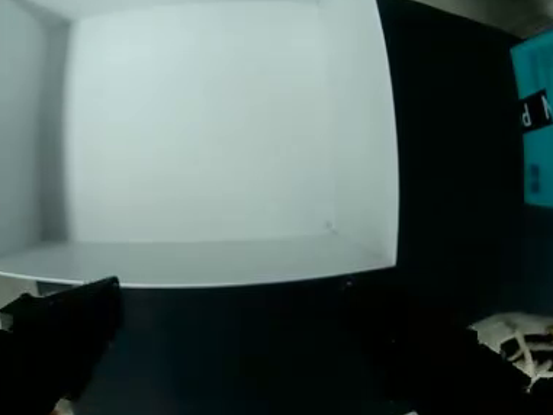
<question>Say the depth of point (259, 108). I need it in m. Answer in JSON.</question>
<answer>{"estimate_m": 0.332}</answer>
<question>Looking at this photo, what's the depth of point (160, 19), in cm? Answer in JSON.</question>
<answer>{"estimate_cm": 29.9}</answer>
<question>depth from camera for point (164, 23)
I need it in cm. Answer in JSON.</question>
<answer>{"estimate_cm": 30.1}</answer>
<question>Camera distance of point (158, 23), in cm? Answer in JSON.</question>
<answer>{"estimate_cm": 30.0}</answer>
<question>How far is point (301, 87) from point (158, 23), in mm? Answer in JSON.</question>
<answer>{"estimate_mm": 190}</answer>
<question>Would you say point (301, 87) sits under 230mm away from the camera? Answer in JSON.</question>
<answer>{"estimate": false}</answer>
